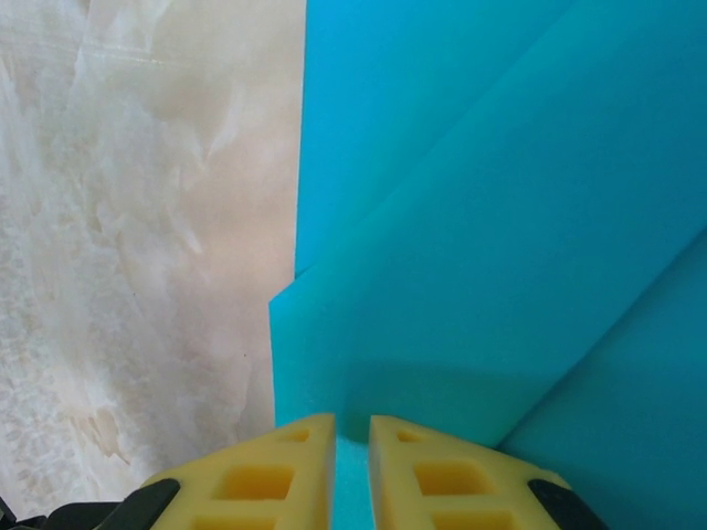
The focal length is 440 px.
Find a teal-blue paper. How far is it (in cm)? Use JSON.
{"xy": [440, 319], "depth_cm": 7.7}
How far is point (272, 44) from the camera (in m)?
0.09
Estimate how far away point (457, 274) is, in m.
0.07
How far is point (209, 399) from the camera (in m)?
0.14
